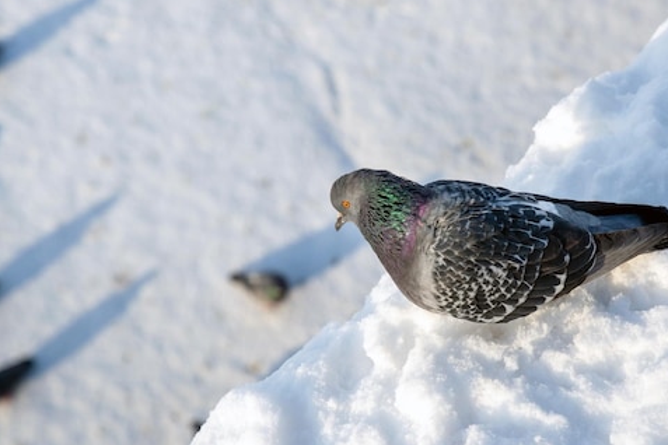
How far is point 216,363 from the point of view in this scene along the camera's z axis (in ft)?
22.7

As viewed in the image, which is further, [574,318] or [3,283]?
[3,283]

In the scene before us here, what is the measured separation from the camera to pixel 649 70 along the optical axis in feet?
14.2

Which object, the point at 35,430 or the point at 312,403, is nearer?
the point at 312,403

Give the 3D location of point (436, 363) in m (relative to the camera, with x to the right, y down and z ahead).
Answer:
(0.43, 0.59, 3.53)

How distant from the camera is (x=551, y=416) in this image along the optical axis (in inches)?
127

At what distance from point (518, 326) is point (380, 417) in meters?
0.71

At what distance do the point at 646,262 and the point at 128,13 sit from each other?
20.0ft

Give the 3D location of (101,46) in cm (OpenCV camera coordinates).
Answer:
(-221, -167, 807)

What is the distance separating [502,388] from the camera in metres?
3.37

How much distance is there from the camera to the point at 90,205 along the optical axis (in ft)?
24.8

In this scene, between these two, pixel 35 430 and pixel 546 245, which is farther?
pixel 35 430

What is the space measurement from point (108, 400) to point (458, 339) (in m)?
4.14

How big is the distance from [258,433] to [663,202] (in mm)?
2027

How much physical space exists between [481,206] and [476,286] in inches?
14.2

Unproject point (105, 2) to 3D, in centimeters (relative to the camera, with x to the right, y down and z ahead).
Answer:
(-222, -214, 824)

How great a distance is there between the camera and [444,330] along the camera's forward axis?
12.1ft

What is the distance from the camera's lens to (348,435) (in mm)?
3483

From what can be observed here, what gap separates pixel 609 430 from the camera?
3149 mm

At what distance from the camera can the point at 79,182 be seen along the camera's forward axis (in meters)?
7.62

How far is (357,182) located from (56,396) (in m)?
4.22
